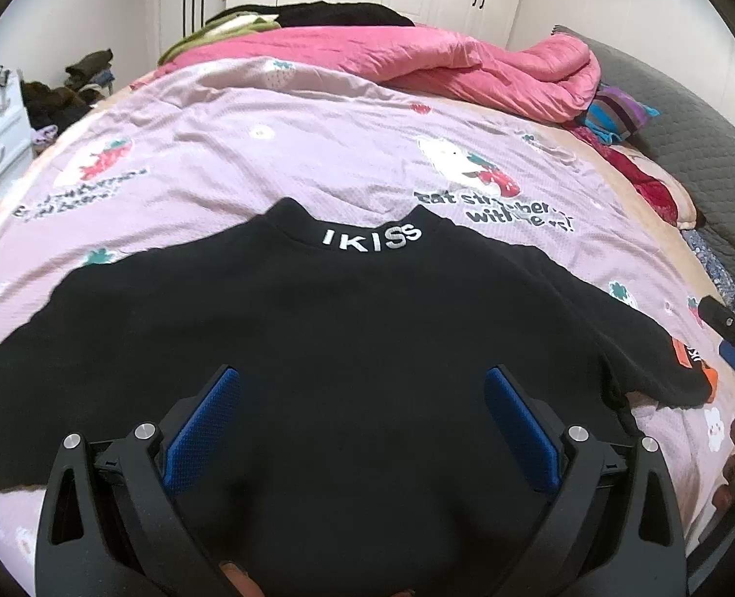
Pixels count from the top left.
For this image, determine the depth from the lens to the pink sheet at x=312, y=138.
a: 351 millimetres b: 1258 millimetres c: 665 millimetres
a: 351 millimetres

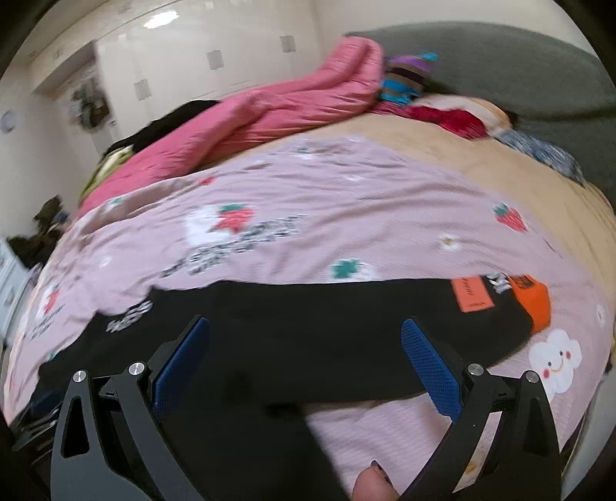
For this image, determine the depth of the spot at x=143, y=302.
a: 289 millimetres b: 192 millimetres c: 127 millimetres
a: 289 millimetres

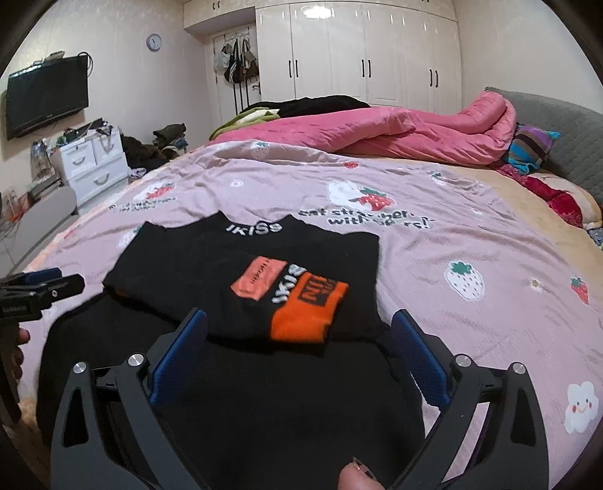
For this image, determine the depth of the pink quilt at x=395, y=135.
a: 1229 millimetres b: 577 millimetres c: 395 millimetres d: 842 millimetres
d: 842 millimetres

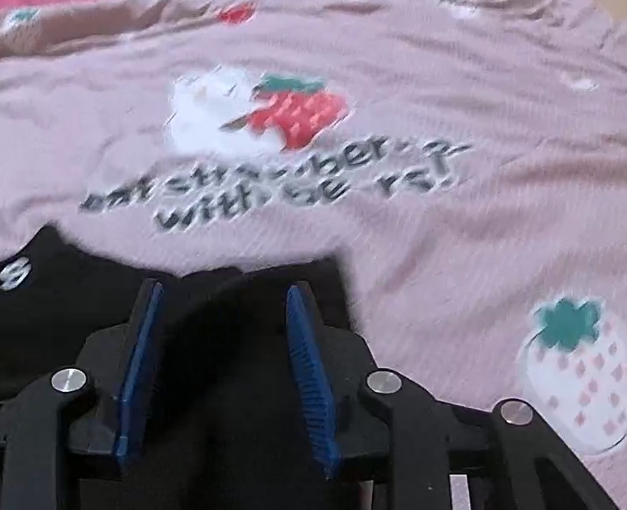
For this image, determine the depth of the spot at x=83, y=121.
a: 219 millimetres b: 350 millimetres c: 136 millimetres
b: 350 millimetres

